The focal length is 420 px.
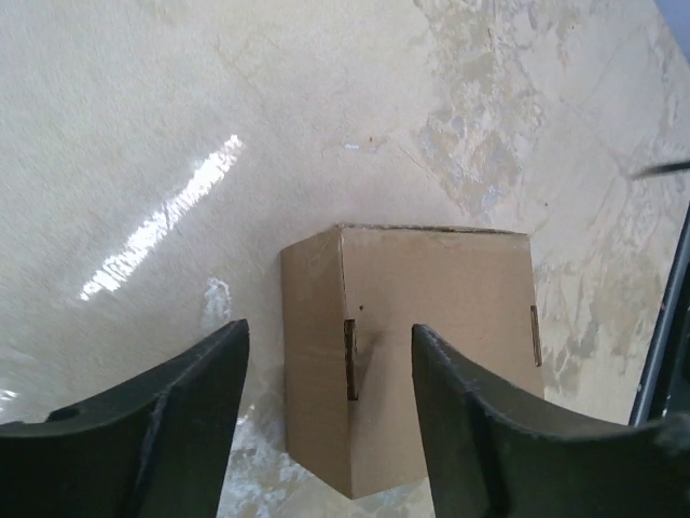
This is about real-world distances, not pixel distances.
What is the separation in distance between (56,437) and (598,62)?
1.556 ft

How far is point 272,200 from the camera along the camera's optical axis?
0.212m

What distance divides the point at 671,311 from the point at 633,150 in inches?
6.32

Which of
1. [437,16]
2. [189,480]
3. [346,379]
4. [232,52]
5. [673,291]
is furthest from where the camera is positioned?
[673,291]

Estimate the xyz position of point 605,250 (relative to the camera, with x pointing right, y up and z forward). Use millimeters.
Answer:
(218, 10, 358)

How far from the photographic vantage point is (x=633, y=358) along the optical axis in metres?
0.363

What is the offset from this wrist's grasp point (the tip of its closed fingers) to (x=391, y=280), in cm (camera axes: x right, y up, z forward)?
(2.4, 1.7, 2.0)

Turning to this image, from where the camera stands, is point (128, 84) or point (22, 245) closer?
point (22, 245)

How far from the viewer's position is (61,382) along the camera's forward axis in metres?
0.161

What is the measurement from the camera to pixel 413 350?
0.143 metres

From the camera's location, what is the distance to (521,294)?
0.205 meters

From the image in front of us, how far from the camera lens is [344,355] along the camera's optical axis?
6.09 inches

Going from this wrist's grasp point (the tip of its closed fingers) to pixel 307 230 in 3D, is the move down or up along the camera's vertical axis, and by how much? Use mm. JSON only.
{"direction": "up", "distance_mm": 41}

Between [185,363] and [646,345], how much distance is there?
414mm

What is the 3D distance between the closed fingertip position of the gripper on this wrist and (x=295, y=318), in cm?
4.7

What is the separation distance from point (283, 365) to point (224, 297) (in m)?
0.044

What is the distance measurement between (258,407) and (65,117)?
0.150 meters

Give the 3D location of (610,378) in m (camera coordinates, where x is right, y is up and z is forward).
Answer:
(0.213, -0.095, 0.342)

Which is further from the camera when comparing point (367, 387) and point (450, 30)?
point (450, 30)

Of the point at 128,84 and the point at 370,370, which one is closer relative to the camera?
the point at 370,370

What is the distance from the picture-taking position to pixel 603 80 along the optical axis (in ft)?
1.267

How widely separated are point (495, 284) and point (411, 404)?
70 mm

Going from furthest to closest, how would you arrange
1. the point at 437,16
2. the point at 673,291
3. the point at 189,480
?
the point at 673,291 > the point at 437,16 > the point at 189,480

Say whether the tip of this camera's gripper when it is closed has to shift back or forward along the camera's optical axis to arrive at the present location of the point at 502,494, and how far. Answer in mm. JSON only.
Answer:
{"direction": "back", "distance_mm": 85}

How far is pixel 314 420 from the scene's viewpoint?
0.175 m

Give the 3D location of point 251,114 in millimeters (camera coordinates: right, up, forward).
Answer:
(-50, 74, 211)

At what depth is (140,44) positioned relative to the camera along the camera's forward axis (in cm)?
18.8
